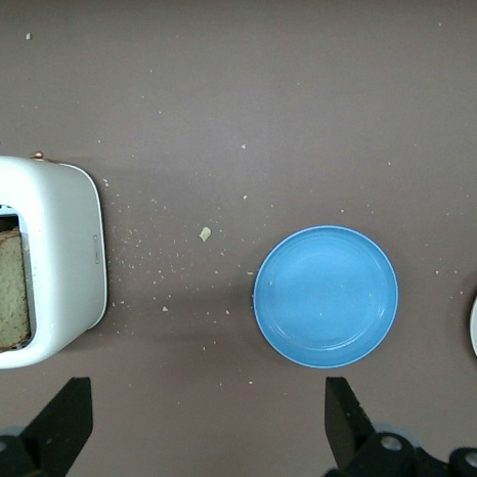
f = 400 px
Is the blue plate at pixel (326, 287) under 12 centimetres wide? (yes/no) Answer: No.
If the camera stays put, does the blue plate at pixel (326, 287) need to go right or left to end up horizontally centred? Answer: Left.
